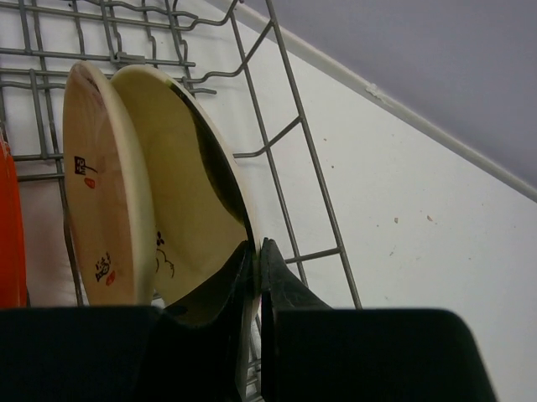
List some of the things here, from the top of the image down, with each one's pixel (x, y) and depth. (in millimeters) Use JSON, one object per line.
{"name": "gray wire dish rack", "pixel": [164, 27], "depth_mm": 309}
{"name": "orange plate", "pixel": [13, 272], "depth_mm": 114}

